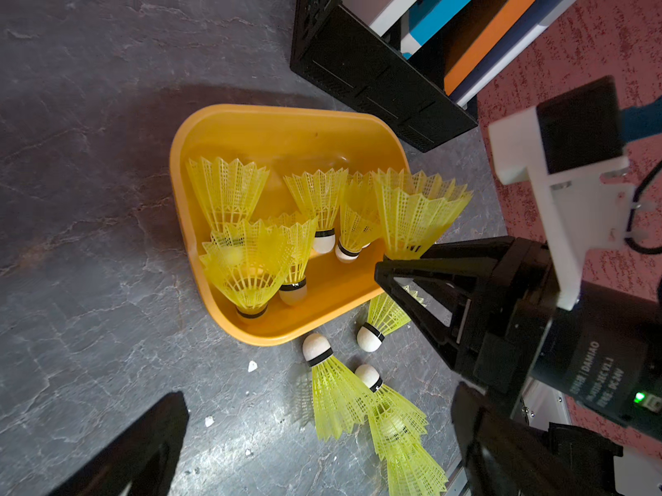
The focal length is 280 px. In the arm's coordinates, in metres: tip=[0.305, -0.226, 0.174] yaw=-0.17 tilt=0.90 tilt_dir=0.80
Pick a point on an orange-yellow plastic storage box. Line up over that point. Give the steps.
Orange-yellow plastic storage box: at (292, 140)
Going straight down, the gripper lands at: (203, 353)
Gap right in the image ~ 0.058 m
Gap up in the image ~ 0.183 m
Image right, in the arm's axes = (cos(yaw), sin(yaw)) = (cos(-0.17), sin(-0.17)) = (0.986, -0.169)
Image up, in the arm's axes = (-sin(yaw), cos(yaw)) = (0.169, 0.986)
Move = gap right * image right + gap up * image up = 0.058 * (0.986, -0.169) + 0.183 * (0.169, 0.986) = (0.088, 0.171) m
Goal = tip + move = (0.305, -0.226) + (0.088, 0.171) = (0.393, -0.055) m
Distance to move = sqrt(0.088**2 + 0.171**2) = 0.192 m
Lined up before the move (within 0.02 m)? 0.192 >= 0.02, so no
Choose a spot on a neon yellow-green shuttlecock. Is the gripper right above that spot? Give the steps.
Neon yellow-green shuttlecock: at (421, 202)
Going straight down, the gripper lands at: (203, 353)
Gap right in the image ~ 0.083 m
Gap up in the image ~ 0.090 m
Image right, in the arm's axes = (cos(yaw), sin(yaw)) = (cos(-0.17), sin(-0.17)) = (0.986, -0.169)
Image up, in the arm's axes = (-sin(yaw), cos(yaw)) = (0.169, 0.986)
Move = gap right * image right + gap up * image up = 0.083 * (0.986, -0.169) + 0.090 * (0.169, 0.986) = (0.097, 0.075) m
Goal = tip + move = (0.305, -0.226) + (0.097, 0.075) = (0.402, -0.151) m
Distance to move = sqrt(0.097**2 + 0.075**2) = 0.123 m
Lined up (within 0.02 m)? 0.123 >= 0.02, so no
